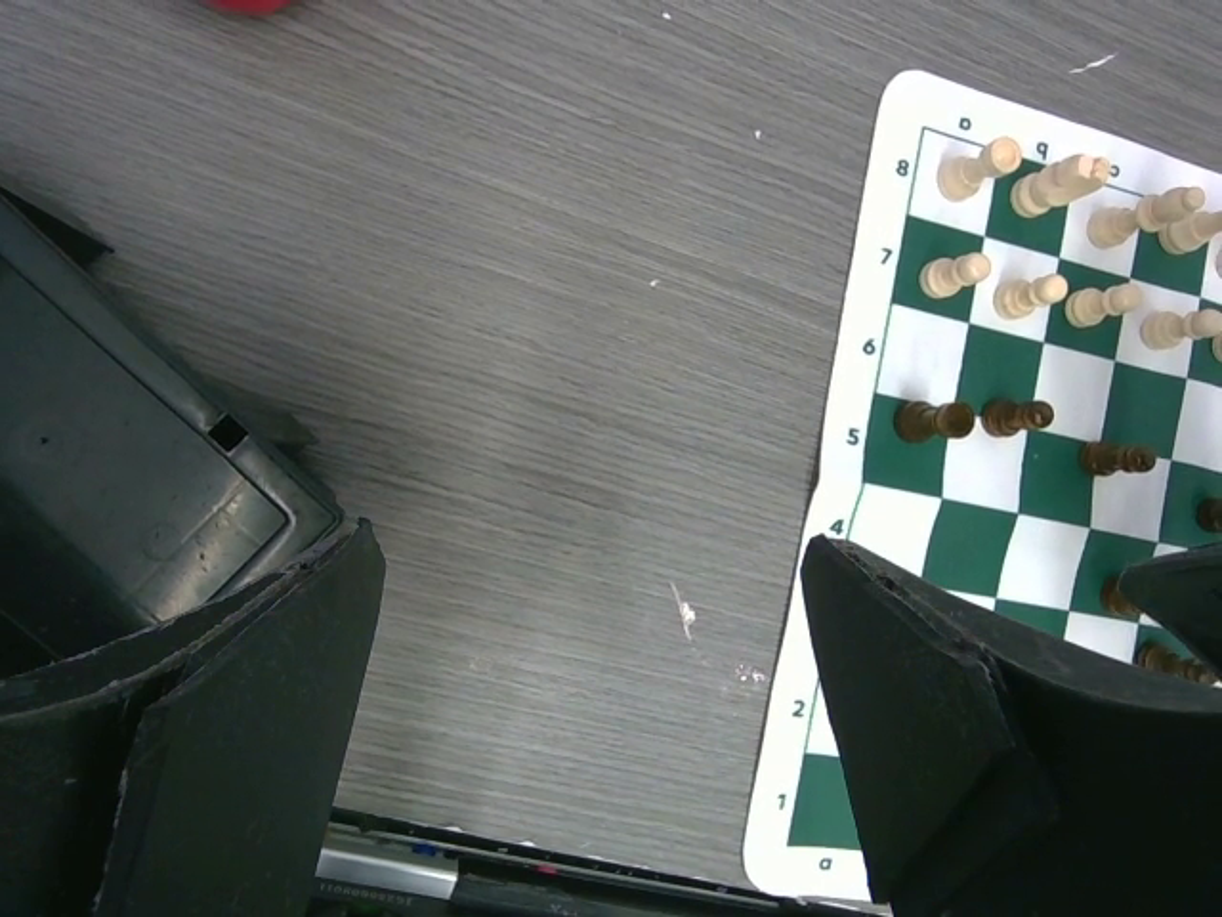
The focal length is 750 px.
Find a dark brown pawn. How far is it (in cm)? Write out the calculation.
Pixel: (923, 421)
Endpoints: (896, 422), (972, 422)
Apparent span = 972 - 896 = 76 px
Actual span: about 3.0 cm
Distance = focal length * actual span / apparent span = 750 * 3.0 / 76 = 29.6 cm
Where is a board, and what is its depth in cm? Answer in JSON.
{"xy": [999, 520], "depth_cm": 31.1}
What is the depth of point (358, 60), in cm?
25.9
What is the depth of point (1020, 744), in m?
0.075
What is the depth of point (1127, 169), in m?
0.321
